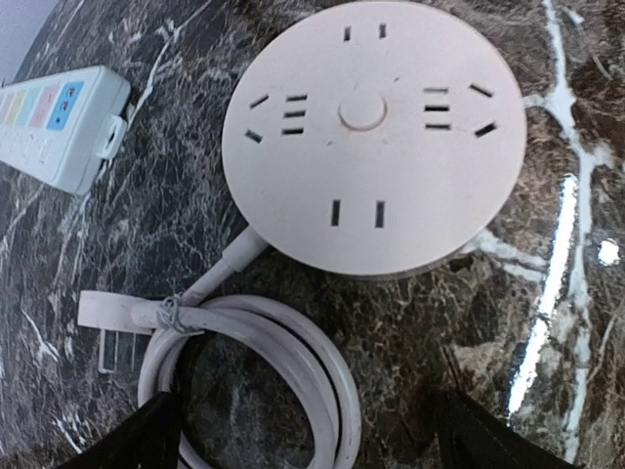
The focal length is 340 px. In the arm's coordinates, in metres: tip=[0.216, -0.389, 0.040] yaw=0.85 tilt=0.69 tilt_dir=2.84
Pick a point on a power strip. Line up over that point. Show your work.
Power strip: at (62, 124)
Where the gripper would land: (323, 403)
Error right in the image: about -0.156 m
Error up in the image: about 0.136 m
Image right, in the arm's axes = (cos(yaw), sin(yaw)) = (cos(0.85), sin(0.85)) = (0.660, 0.751)
Image up, in the arm's axes = (-sin(yaw), cos(yaw)) = (-0.751, 0.660)
Move = error right * image right + error up * image up = -0.156 * (0.660, 0.751) + 0.136 * (-0.751, 0.660) = (-0.205, -0.027) m
New position = tip + move = (0.216, -0.389) + (-0.205, -0.027) = (0.011, -0.416) m
Length of the move = sqrt((-0.205)^2 + (-0.027)^2) = 0.207 m
Lined up to begin with (within 0.02 m)? 0.207 >= 0.02, so no
